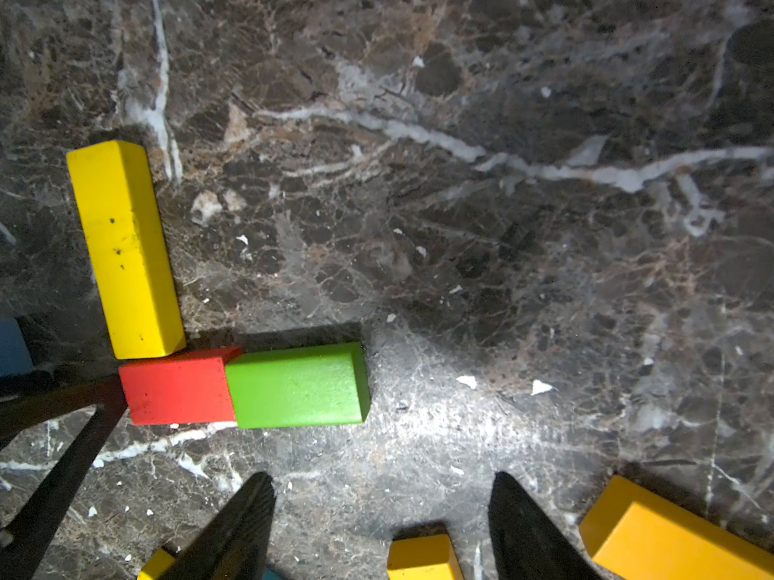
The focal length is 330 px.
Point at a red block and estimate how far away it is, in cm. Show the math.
Location: (175, 387)
Edge pixels: (180, 354), (184, 423)
Span in the image = √((184 − 180)² + (423 − 354)²) = 69 px
Real span ≈ 3.2 cm
Depth = focal length × real span / span in the image = 330 × 3.2 / 69 = 15.3 cm
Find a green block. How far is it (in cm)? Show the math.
Location: (297, 387)
Edge pixels: (230, 395), (367, 381)
Span in the image = √((367 − 230)² + (395 − 381)²) = 138 px
Real span ≈ 6.2 cm
Depth = focal length × real span / span in the image = 330 × 6.2 / 138 = 14.8 cm
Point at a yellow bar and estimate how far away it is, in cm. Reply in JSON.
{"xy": [110, 174], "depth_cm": 14.0}
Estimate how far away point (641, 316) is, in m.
0.12
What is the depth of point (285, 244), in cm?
14.4
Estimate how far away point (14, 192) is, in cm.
17.3
